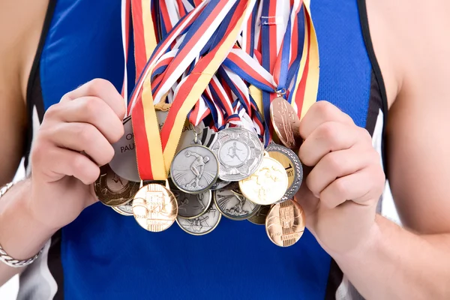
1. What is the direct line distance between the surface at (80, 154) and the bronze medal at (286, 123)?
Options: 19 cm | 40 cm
19 cm
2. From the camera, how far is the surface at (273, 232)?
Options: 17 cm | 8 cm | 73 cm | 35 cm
73 cm
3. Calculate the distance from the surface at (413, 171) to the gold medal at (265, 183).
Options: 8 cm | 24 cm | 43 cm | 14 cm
24 cm
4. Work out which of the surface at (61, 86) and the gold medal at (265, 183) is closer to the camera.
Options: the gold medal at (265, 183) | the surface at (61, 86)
the gold medal at (265, 183)
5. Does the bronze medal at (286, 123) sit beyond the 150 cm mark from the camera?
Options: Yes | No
No
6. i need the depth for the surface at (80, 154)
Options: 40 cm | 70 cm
70 cm
